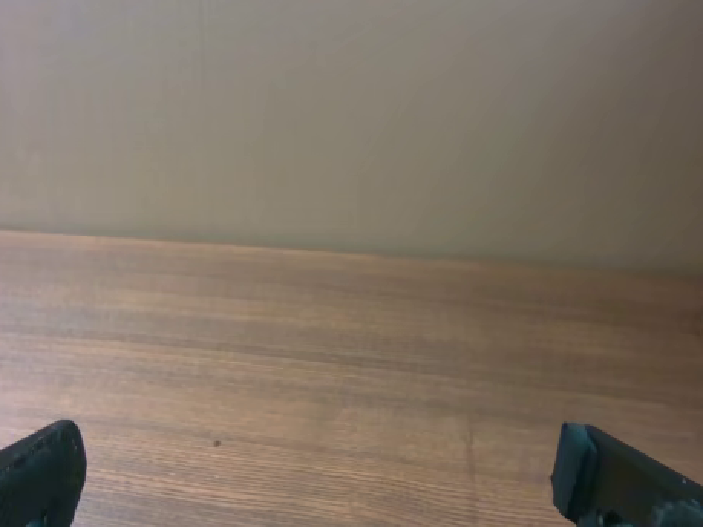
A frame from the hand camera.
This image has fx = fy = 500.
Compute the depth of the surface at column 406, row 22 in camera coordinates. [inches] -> 21.2 in
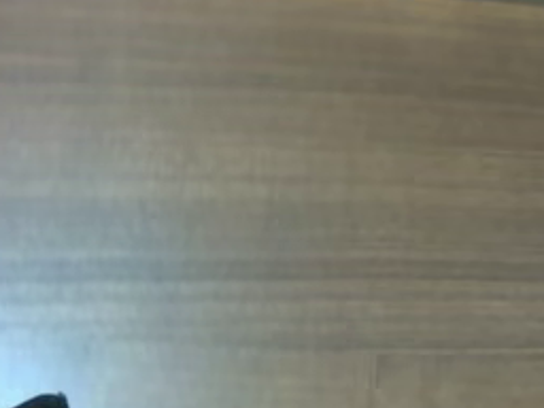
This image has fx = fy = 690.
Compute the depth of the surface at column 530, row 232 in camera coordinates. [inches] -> 17.0 in
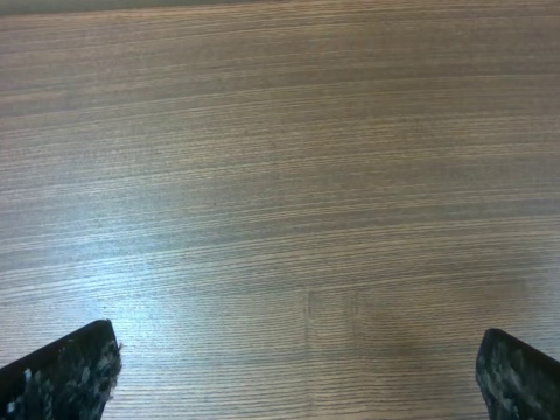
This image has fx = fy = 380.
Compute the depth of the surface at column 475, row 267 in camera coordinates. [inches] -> 11.4 in
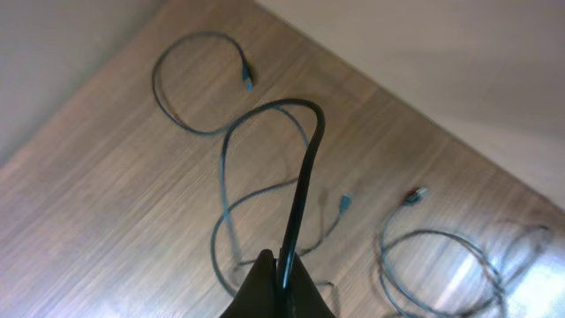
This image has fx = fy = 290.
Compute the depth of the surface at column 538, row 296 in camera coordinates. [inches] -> 13.6 in
